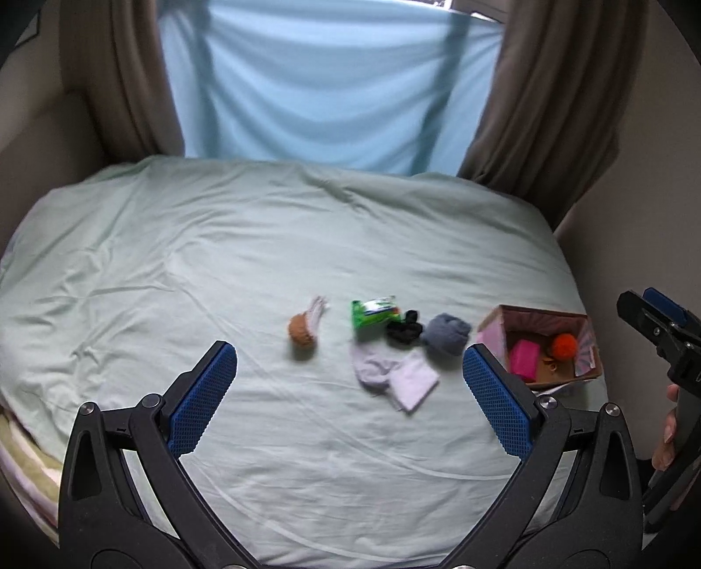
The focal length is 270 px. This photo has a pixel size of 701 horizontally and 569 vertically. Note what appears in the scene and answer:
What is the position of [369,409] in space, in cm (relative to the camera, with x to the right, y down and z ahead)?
(3.4, 24.2, 42.8)

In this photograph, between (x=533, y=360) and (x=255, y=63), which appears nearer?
(x=533, y=360)

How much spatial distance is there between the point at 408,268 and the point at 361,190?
0.265 metres

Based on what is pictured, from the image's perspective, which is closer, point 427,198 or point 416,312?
point 416,312

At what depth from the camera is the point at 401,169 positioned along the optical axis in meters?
1.062

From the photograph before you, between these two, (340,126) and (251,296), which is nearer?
(251,296)

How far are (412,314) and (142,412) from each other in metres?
0.511

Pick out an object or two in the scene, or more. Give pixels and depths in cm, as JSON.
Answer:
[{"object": "brown-and-white rolled sock", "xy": [302, 331], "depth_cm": 46.3}, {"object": "white sock", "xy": [396, 377], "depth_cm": 46.4}, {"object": "pale green sheet", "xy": [218, 244], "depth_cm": 59.5}, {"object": "pink block", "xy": [523, 359], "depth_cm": 45.8}, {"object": "grey rolled sock", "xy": [446, 333], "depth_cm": 47.2}, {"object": "orange pom-pom", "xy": [564, 345], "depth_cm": 46.7}]

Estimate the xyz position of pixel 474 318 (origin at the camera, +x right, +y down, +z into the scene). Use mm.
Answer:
(282, 107, 560)

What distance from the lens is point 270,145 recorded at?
0.969 metres

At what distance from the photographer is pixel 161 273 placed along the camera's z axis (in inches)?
20.70

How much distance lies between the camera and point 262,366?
17.73 inches

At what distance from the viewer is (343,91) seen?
0.802m

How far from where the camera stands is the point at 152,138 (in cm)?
73.3

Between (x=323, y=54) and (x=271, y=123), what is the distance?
1.119 ft

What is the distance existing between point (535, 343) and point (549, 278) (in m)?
0.301

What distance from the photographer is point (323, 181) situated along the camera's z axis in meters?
0.742

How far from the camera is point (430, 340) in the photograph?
19.09 inches
